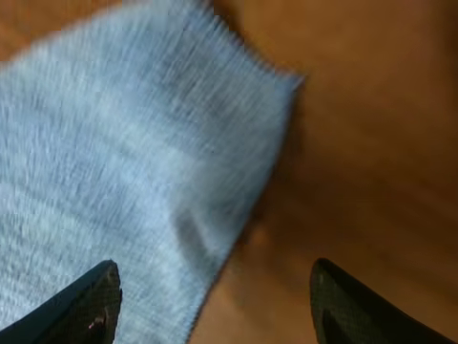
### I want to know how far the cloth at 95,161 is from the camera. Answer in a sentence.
Along the camera's viewing axis, the cloth at 95,161 is 13.5 cm out.

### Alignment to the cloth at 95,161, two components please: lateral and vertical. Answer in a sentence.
The planar move that aligns the end effector with the cloth at 95,161 is 5.0 cm to the left and 1.9 cm up.

